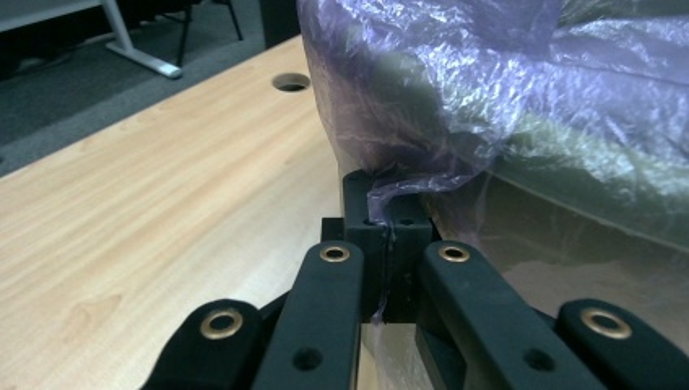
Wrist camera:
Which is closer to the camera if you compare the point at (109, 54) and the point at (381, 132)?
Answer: the point at (381, 132)
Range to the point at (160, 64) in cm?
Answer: around 165 cm
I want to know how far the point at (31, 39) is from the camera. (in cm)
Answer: around 159 cm
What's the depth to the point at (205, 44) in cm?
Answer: around 189 cm
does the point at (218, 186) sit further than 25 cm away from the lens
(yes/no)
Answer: yes
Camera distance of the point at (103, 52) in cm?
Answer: around 177 cm
